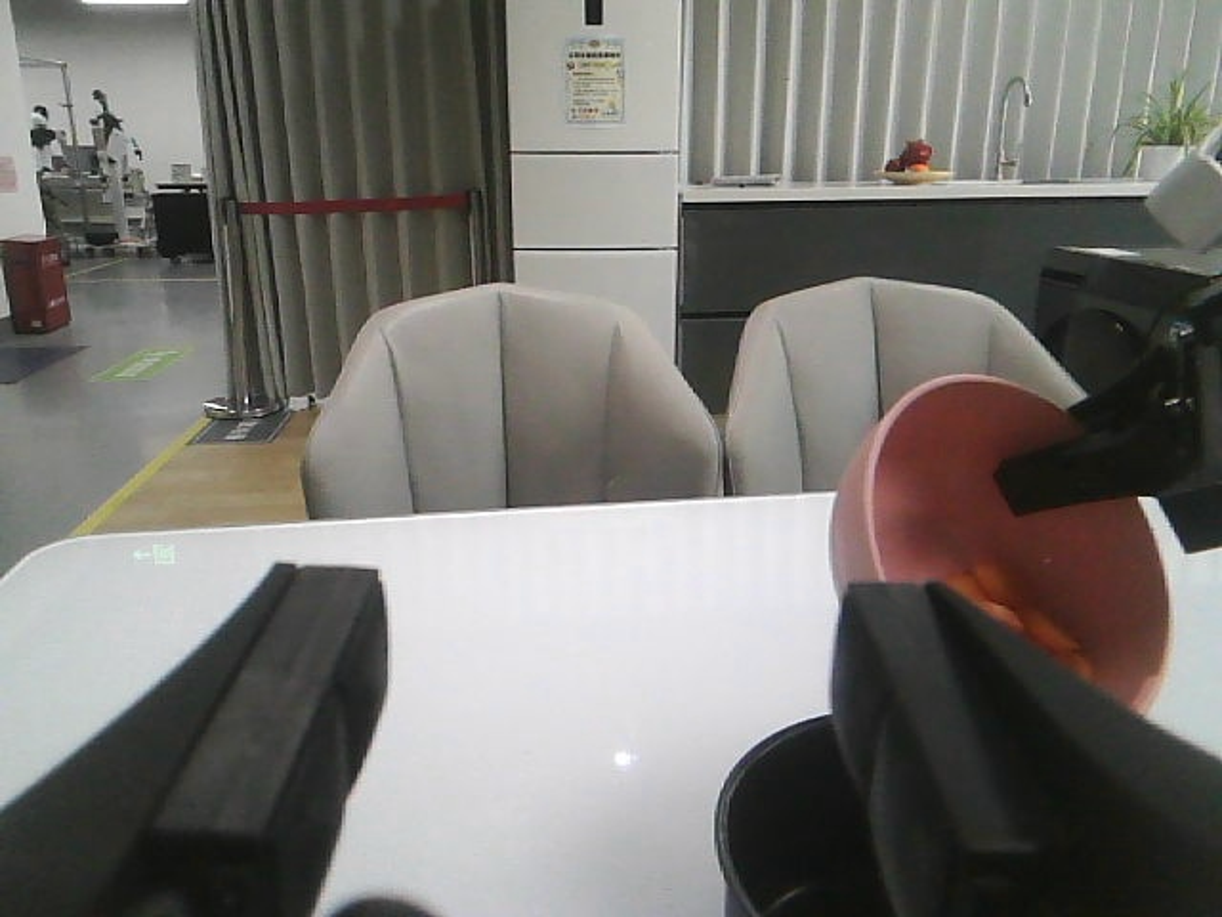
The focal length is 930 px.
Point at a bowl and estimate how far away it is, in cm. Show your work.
Position in the image: (923, 514)
Edge pixels: (852, 460), (1165, 582)
Span in pixels = sqrt((1165 - 852)^2 + (582 - 460)^2) = 336 px
Physical span: about 12.4 cm
Depth = focal length * physical span / span in pixels = 930 * 12.4 / 336 = 34.3 cm
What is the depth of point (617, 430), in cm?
115.7
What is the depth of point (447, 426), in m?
1.15
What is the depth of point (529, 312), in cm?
119.8
